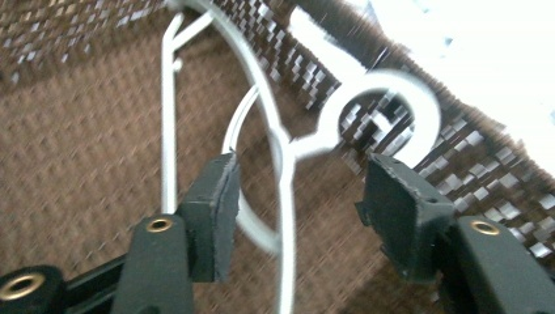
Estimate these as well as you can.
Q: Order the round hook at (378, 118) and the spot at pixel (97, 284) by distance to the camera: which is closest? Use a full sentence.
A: In the comparison between the round hook at (378, 118) and the spot at pixel (97, 284), the closer to the camera is the spot at pixel (97, 284).
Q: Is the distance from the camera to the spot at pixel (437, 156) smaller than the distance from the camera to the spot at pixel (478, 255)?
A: No
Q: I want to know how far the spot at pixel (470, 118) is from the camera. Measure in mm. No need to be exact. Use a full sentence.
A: From the lens, the spot at pixel (470, 118) is about 145 millimetres away.
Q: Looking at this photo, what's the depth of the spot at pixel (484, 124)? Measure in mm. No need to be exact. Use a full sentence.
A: The distance between the camera and the spot at pixel (484, 124) comes out to 142 millimetres.
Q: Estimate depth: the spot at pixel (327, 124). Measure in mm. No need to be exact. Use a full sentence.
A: The spot at pixel (327, 124) is at a depth of 171 millimetres.
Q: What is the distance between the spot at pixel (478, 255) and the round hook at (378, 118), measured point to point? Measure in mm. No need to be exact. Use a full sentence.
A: The Euclidean distance from the spot at pixel (478, 255) to the round hook at (378, 118) measures 153 millimetres.
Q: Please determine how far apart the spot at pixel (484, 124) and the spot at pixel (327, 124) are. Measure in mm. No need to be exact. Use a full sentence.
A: Between the spot at pixel (484, 124) and the spot at pixel (327, 124), the distance is 80 millimetres.
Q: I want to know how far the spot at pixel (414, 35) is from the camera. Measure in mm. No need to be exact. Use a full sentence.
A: In this image, the depth of the spot at pixel (414, 35) is roughly 354 millimetres.
